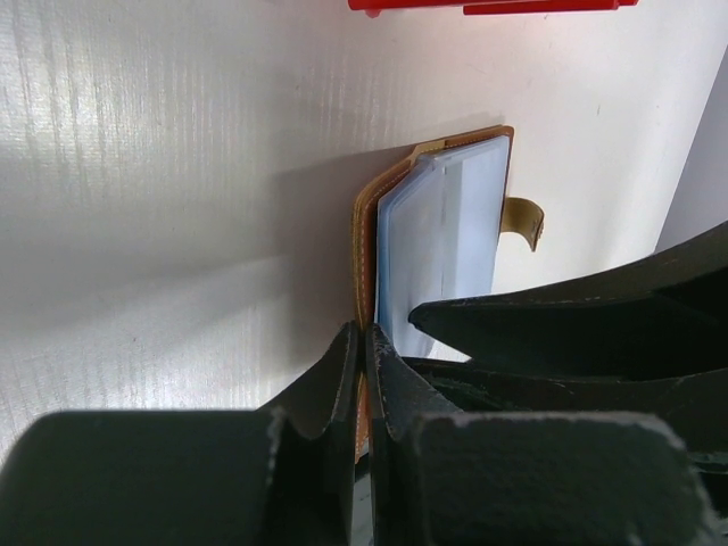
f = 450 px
Give me the depth of the spot at (x=284, y=189). In mm, please. Number only. 146
Give me the depth of the spot at (x=394, y=378). In mm, please. Number only. 95
Give me the depth of the spot at (x=336, y=473). In mm, please. Number only. 50
